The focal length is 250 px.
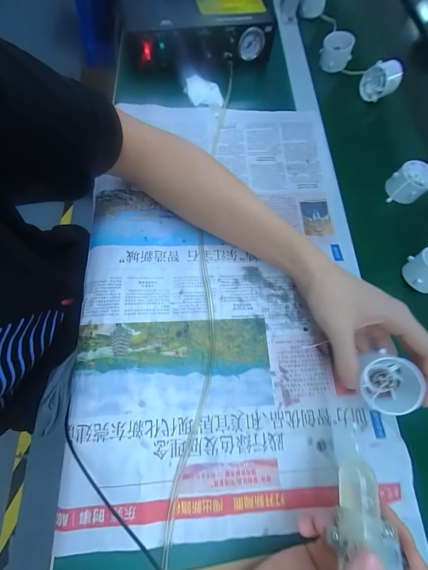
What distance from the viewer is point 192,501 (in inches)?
9.32

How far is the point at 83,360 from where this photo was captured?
271mm

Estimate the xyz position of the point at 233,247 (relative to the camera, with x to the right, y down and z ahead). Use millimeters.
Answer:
(25, -48, 325)

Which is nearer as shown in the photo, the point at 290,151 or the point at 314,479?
the point at 314,479

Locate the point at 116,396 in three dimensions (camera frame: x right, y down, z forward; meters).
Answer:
(-0.100, 0.115, 0.260)

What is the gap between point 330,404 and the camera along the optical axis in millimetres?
270

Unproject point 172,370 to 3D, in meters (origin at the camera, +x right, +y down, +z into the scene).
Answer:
(-0.044, 0.093, 0.273)

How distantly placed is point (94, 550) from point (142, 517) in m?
0.046

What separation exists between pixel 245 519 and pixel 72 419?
0.627 ft

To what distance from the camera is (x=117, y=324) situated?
28.4 cm

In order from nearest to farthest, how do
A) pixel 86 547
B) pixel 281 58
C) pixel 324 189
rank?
1. pixel 86 547
2. pixel 324 189
3. pixel 281 58

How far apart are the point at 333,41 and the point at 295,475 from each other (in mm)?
672

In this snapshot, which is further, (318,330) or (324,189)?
(324,189)

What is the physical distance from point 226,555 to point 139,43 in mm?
715

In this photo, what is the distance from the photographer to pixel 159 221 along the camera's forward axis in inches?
13.08

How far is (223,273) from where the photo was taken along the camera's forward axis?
0.314 m

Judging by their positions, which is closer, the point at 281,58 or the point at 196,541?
the point at 196,541

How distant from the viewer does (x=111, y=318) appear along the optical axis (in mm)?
286

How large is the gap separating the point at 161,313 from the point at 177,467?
15.5 centimetres

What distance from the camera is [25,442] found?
33.10 inches

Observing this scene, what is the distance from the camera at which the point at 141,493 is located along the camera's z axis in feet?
0.770

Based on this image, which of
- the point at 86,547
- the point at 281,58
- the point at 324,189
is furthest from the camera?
the point at 281,58

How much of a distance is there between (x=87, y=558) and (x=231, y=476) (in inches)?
5.47
